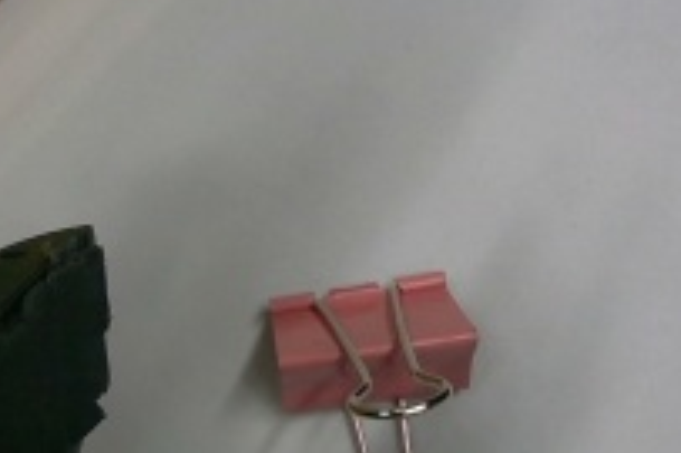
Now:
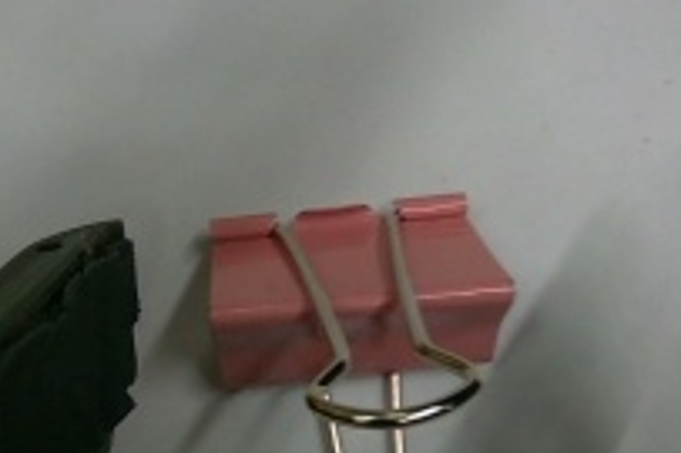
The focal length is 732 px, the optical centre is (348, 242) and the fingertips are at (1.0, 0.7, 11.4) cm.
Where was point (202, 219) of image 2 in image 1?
[263, 298]
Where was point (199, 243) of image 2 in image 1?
[262, 314]
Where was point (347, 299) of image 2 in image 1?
[367, 348]
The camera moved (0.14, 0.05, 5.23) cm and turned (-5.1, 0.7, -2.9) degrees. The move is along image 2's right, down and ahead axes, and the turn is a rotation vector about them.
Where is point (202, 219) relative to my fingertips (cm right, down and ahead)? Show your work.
Match in image 1: (263, 298)
Lens distortion: small
Without the rotation = (263, 298) rotated by (5.1, -0.7, 2.9) degrees = (253, 228)
Disparity in x = 253 - 202 = 51 px
Pixels from centre = 253 - 348 = -95 px
Depth = (focal length * move right - pixels from centre * move ahead) / disparity = (732 * 0.14 - (-95) * 5.23) / 51 = (102.48 - (-496.85)) / 51 = 599.33 / 51 = 11.8 cm
Right of the camera = (x - centre x) * depth / focal length = (202 - 348) * 11.8 / 732 = -2.4 cm
Down from the camera = (y - centre y) * depth / focal length = (219 - 242) * 11.8 / 732 = -0.4 cm
Offset = (right, down, depth) - fingertips = (-2.4, -0.4, 11.8) - (1.0, 0.7, 11.4) = (-3.4, -1.1, 0.4) cm
Is that point where the fingertips would close? maybe
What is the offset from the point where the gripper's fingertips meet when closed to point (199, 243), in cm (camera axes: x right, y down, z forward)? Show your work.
Match in image 1: (262, 314)
Lens distortion: small
Without the rotation = (262, 314) rotated by (5.1, -0.7, 2.9) degrees = (251, 244)
Disparity in x = 251 - 199 = 52 px
Pixels from centre = 251 - 348 = -97 px
Depth = (focal length * move right - pixels from centre * move ahead) / disparity = (732 * 0.14 - (-97) * 5.23) / 52 = (102.48 - (-507.31)) / 52 = 609.79 / 52 = 11.7 cm
Right of the camera = (x - centre x) * depth / focal length = (199 - 348) * 11.7 / 732 = -2.4 cm
Down from the camera = (y - centre y) * depth / focal length = (243 - 242) * 11.7 / 732 = 0.0 cm
Offset = (right, down, depth) - fingertips = (-2.4, 0.0, 11.7) - (1.0, 0.7, 11.4) = (-3.4, -0.7, 0.3) cm
Is that point where the fingertips would close? maybe
